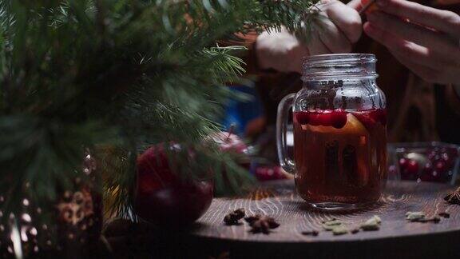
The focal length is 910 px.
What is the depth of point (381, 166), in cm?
83.4
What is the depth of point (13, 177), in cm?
56.7
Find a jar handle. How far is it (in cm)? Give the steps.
Position in the image: (283, 134)
Edges: (283, 97), (286, 171)
Size in pixels = sqrt((286 - 283)**2 + (171 - 97)**2) = 74 px
Actual size ~ 7.4 cm
Distance from the camera = focal length * actual size / size in pixels = 910 * 7.4 / 74 = 91.0 cm
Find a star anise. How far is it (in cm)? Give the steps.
Position in the image: (261, 224)
Edges: (246, 221), (279, 225)
Size in pixels = sqrt((279 - 246)**2 + (225 - 221)**2) = 33 px
Actual size ~ 2.6 cm
Distance from the camera = focal length * actual size / size in pixels = 910 * 2.6 / 33 = 71.7 cm
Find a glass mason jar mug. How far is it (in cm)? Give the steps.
Position in the image: (335, 132)
Edges: (335, 55), (337, 209)
Size in pixels = sqrt((337 - 335)**2 + (209 - 55)**2) = 154 px
Actual size ~ 13.9 cm
Distance from the camera = focal length * actual size / size in pixels = 910 * 13.9 / 154 = 82.1 cm
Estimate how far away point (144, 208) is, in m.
0.73
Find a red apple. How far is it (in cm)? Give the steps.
Position in the image: (168, 192)
Edges: (137, 164), (197, 218)
Size in pixels = sqrt((197 - 137)**2 + (218 - 164)**2) = 81 px
Actual size ~ 6.5 cm
Distance from the camera = focal length * actual size / size in pixels = 910 * 6.5 / 81 = 73.0 cm
